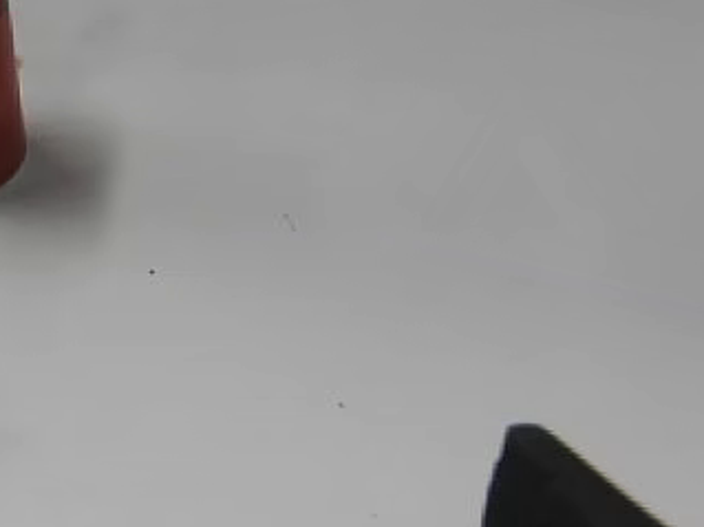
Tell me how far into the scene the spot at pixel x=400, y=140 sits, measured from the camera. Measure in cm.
47.2
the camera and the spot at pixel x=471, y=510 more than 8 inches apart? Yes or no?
Yes.
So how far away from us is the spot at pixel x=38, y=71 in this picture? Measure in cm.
47.6
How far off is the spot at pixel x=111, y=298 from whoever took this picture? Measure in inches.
15.8
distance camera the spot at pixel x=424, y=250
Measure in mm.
433
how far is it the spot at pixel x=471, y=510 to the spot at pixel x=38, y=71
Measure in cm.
27.0
